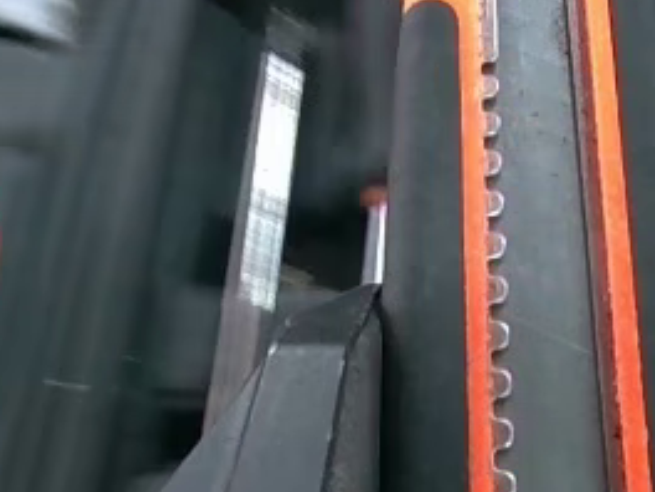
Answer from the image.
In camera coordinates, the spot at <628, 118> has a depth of 9.4 cm.
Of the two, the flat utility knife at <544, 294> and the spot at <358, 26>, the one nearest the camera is the flat utility knife at <544, 294>.
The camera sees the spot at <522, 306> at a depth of 8.9 cm.
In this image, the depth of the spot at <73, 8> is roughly 21.8 cm.
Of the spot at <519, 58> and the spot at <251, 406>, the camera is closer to the spot at <251, 406>.
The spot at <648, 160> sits 9.1 cm from the camera.
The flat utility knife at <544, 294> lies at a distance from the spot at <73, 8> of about 15.8 cm.
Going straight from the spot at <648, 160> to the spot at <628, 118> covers 0.5 cm.
